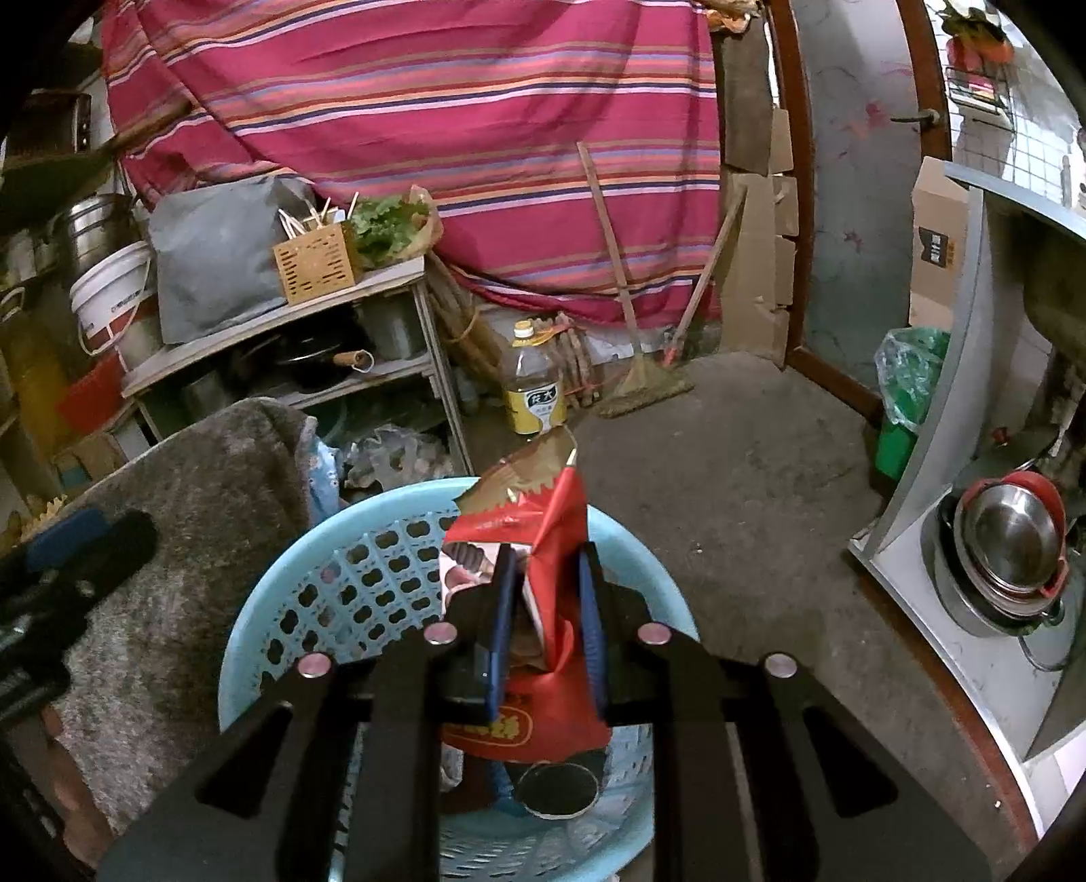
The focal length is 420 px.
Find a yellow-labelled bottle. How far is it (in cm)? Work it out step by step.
Location: (533, 390)
Opposite edges: (503, 381), (560, 371)
Size in pixels = sqrt((560 - 503)**2 + (381 - 371)**2) = 58 px
Physical size ~ 14.9 cm
Depth = focal length * physical size / size in pixels = 420 * 14.9 / 58 = 107.9 cm
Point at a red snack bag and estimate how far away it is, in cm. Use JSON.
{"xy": [529, 503], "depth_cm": 12.1}
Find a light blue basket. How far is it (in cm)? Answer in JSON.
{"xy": [356, 580], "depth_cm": 25.9}
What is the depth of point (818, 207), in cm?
94.3
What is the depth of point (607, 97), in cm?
89.9
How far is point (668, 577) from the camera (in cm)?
19.0
